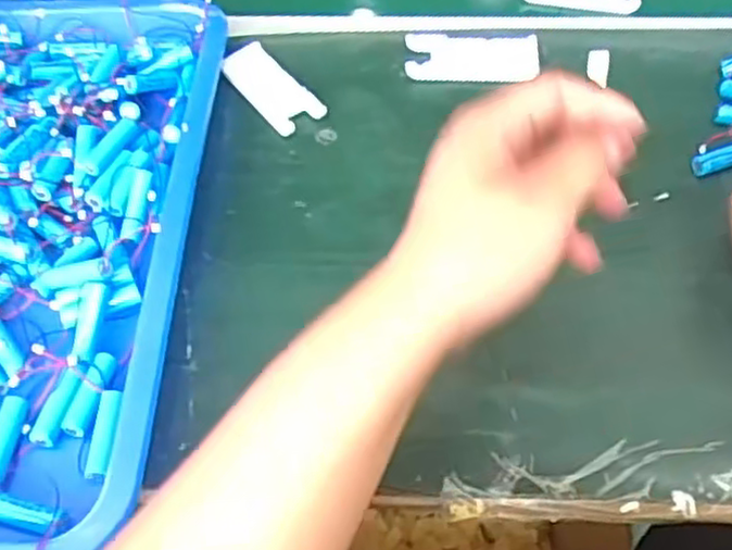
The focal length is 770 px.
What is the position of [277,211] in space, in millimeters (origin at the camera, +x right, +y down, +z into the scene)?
(-62, -45, 539)

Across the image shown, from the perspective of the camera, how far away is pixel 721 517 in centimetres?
40.4

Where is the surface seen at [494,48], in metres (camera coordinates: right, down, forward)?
(0.103, -0.182, 0.616)

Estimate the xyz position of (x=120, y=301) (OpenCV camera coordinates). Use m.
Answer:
(-0.151, 0.016, 0.472)

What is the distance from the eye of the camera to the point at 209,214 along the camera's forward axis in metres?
0.537

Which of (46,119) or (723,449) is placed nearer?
(723,449)

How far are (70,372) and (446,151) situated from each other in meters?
0.254

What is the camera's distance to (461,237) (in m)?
0.311

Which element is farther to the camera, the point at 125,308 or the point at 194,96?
the point at 194,96

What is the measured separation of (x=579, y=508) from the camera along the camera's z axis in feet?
1.335

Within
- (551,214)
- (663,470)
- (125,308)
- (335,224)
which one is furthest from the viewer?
(335,224)

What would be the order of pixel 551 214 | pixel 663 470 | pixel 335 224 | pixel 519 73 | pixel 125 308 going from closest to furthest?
pixel 551 214 < pixel 663 470 < pixel 125 308 < pixel 335 224 < pixel 519 73

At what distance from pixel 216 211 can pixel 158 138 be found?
0.216ft

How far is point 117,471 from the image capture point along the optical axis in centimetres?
38.5

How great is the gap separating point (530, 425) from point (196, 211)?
0.881ft

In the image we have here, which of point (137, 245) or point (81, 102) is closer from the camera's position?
point (137, 245)

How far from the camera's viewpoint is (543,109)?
341 mm

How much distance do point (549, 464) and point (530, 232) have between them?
17.0 cm

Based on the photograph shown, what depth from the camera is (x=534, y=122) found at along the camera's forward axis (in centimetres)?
33.8

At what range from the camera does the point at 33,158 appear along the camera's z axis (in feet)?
1.655

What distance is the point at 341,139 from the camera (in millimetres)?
578

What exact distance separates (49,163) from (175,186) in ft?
0.298

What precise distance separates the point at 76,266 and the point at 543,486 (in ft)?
1.032
